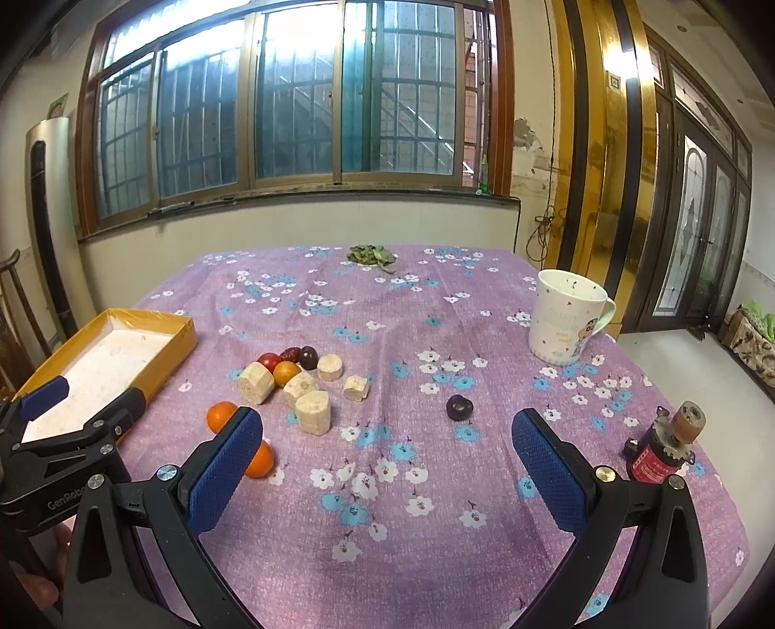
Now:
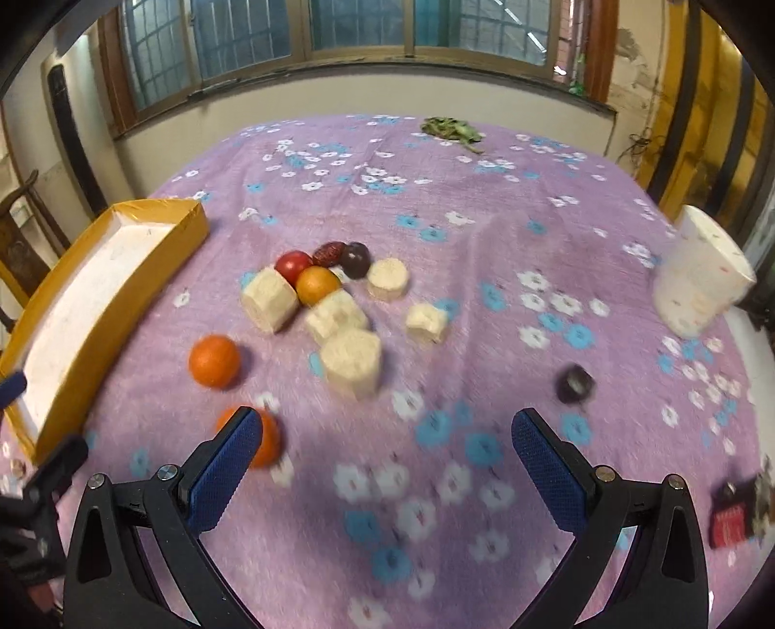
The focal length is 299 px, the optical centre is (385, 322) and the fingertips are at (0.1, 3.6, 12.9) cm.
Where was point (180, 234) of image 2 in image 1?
[179, 340]
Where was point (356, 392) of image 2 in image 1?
[318, 426]
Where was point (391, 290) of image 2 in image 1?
[332, 372]
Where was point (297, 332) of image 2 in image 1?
[275, 403]
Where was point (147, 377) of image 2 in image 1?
[165, 436]
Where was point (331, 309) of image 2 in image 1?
[298, 381]
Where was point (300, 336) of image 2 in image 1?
[278, 404]
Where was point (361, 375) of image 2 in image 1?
[320, 412]
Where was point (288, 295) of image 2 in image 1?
[269, 378]
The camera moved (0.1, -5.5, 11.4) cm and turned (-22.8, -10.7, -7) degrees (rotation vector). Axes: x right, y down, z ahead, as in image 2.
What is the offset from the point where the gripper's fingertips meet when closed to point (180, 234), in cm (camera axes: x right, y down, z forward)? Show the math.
Match in image 1: (179, 340)
Lens distortion: large, but it has little effect on this depth
Without the rotation = (179, 340) rotated by (22.8, 10.7, 7) degrees = (249, 200)
Shift in x = 249 - 180 = 69 px
Pixels from centre = 249 - 385 = -136 px
Depth = (focal length · move right - pixels from centre · move ahead) / shift = (299 · 0.1 - (-136) · 11.4) / 69 = (29.9 - (-1550.4)) / 69 = 1580.3 / 69 = 22.9 cm
Right of the camera ≈ -19.7 cm
Down from the camera ≈ -8.5 cm
From the fingertips = (right, down, depth) - fingertips = (-19.7, -8.5, 22.9) - (0.1, 3.6, 12.9) = (-19.8, -12.1, 10.0) cm
Would the fingertips close on that exact spot? no
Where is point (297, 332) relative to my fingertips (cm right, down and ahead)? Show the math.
Match in image 1: (275, 403)
Lens distortion: too large to triangulate
Estimated depth ≈ 19.5 cm
Right of the camera ≈ -5.9 cm
Down from the camera ≈ 0.6 cm
From the fingertips = (right, down, depth) - fingertips = (-5.9, 0.6, 19.5) - (0.1, 3.6, 12.9) = (-6.0, -3.0, 6.6) cm
Would the fingertips close on that exact spot? no
